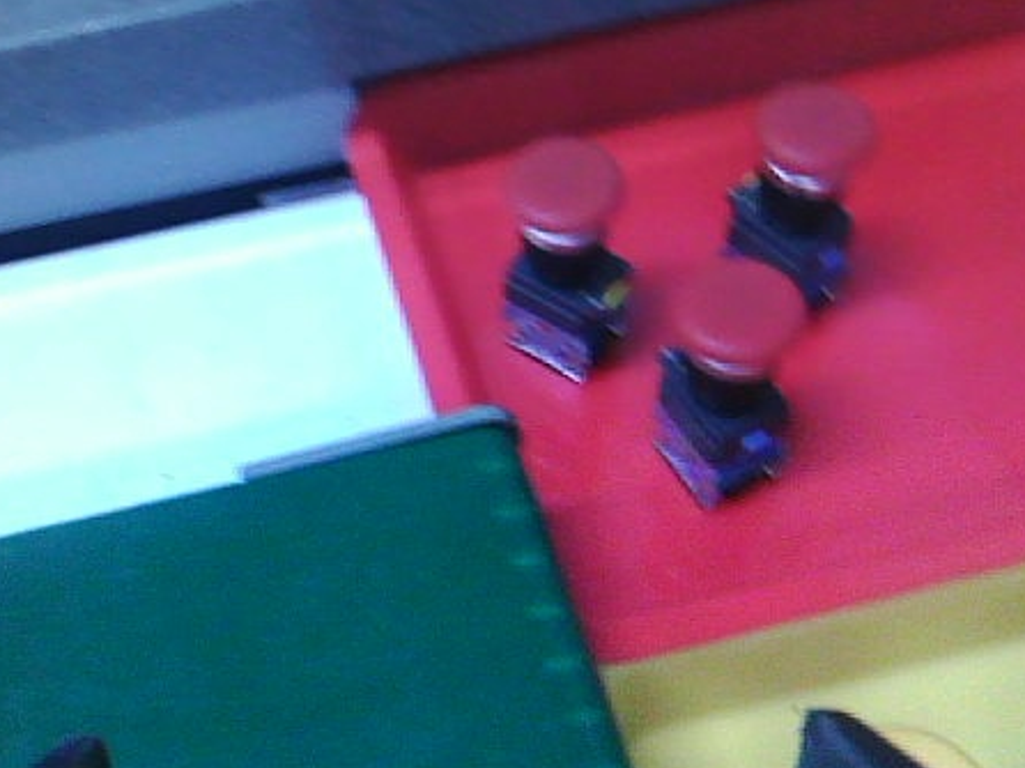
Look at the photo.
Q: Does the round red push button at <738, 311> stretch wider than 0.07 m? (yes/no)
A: no
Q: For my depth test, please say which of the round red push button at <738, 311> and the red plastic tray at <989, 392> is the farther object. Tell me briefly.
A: Looks like the red plastic tray.
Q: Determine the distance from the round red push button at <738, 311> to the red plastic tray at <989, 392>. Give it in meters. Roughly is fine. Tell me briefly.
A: My estimate is 0.13 m.
